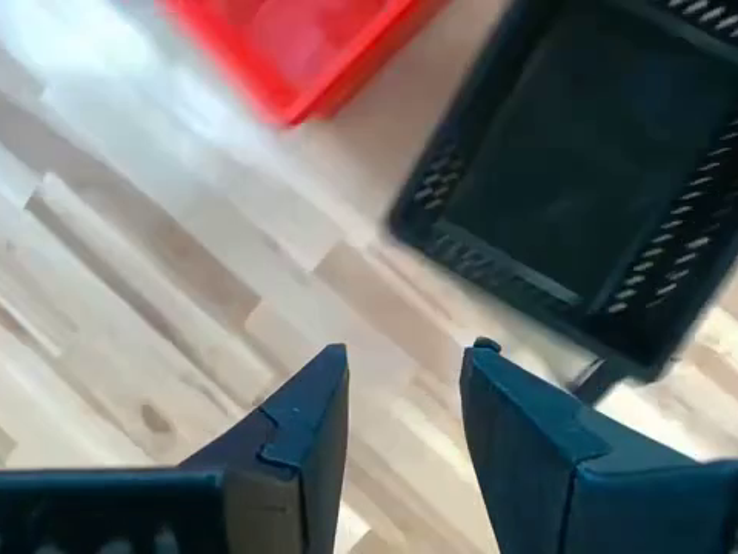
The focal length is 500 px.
**If the robot kept only the right half of the image, would the part of the black basket at (694, 120) still be visible?**
yes

**Is the black basket at (694, 120) closer to the image's left edge than to its right edge?**
no

